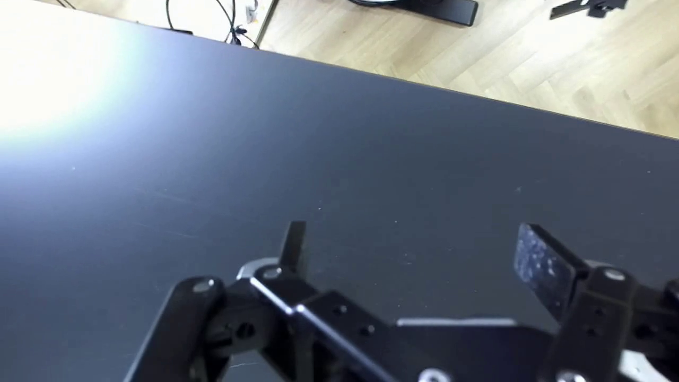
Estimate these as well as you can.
What's nearer the camera in this picture, the spot at pixel (x=464, y=139) or the spot at pixel (x=632, y=294)?
a) the spot at pixel (x=632, y=294)
b) the spot at pixel (x=464, y=139)
a
How far are the spot at pixel (x=632, y=294) and the spot at pixel (x=541, y=83) from each other?
a) 12.4 in
b) 26.6 in
c) 57.0 in
c
the depth at the spot at pixel (x=577, y=234)?
a) 13.4 in
b) 24.5 in
c) 7.3 in
b
Estimate the extra distance from the camera to the spot at pixel (x=541, y=83) compared with the spot at pixel (x=189, y=137).
a) 63.6 in
b) 133.3 in
c) 279.5 in
d) 30.3 in
d
please estimate depth for the spot at pixel (x=380, y=100)
a) 22.3 in
b) 57.0 in
c) 14.0 in
d) 35.7 in
a
the depth at the spot at pixel (x=547, y=216)?
a) 35.5 in
b) 24.2 in
b
